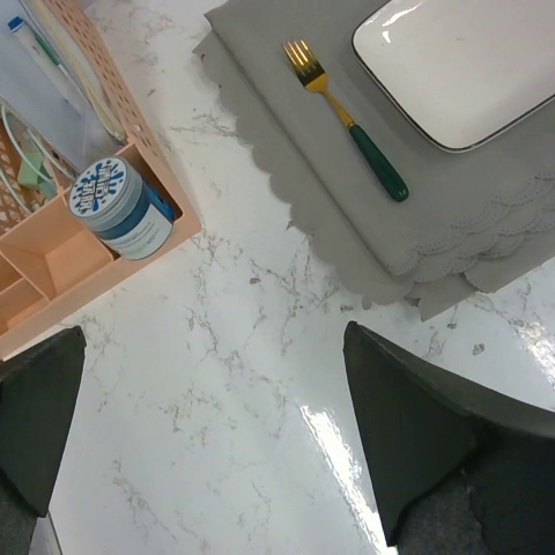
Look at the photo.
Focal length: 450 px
Prompt: Forward gap along the gripper's axis between gripper tips and the fork at (306, 66)?
Response: Depth-wise, along the approach, the fork at (306, 66) lies in front of the fingers by 34.5 cm.

Prompt: How far off is the glossy white plate at (466, 66) from the hand's fingertips?
Response: The gap from the gripper tips to the glossy white plate at (466, 66) is around 36.1 cm.

Prompt: What is the current distance between the fingertips and the grey placemat at (463, 193)?
Response: The straight-line distance between the gripper tips and the grey placemat at (463, 193) is 30.8 cm.

Prompt: how far is the hand from the handle at (389, 178) at the finger tips
Response: The handle at (389, 178) lies roughly 29.3 cm from the fingertips.

